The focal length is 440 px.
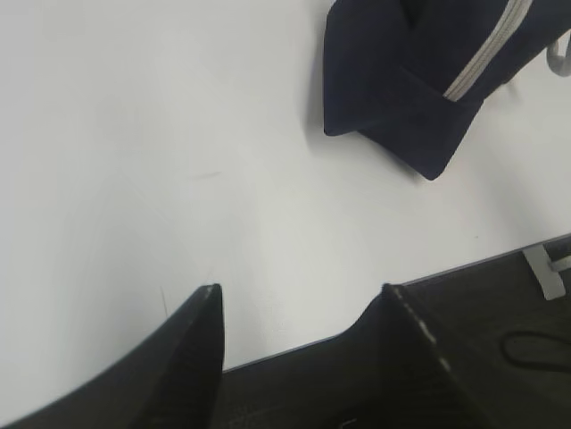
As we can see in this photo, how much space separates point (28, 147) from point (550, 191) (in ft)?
1.68

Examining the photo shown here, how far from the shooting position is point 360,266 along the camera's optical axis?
0.40m

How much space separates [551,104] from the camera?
48.3cm

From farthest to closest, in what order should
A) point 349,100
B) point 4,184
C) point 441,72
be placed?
point 4,184 > point 349,100 > point 441,72

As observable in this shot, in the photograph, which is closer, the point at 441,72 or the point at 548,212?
the point at 441,72

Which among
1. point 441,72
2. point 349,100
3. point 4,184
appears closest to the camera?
point 441,72

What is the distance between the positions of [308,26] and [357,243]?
266mm

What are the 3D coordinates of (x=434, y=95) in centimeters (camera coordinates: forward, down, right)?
(31.4, -7.5, 10.6)

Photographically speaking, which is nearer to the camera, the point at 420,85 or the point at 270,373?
the point at 420,85

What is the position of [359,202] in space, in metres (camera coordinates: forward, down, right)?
(0.423, 0.002, 0.072)

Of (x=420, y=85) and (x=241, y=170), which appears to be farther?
(x=241, y=170)

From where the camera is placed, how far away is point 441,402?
7.6 centimetres

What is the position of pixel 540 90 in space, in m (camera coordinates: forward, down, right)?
(0.489, -0.120, 0.281)

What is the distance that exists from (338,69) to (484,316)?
10.52 inches

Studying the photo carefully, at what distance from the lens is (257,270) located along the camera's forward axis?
1.284 feet

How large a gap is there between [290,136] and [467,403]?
395 millimetres

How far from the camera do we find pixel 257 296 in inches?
15.03

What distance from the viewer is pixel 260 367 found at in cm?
35.7

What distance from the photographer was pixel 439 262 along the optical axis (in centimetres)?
40.3

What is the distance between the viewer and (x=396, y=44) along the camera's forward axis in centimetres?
29.2

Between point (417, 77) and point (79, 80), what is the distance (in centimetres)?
34.8

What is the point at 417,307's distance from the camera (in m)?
0.10

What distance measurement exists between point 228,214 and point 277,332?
117 millimetres
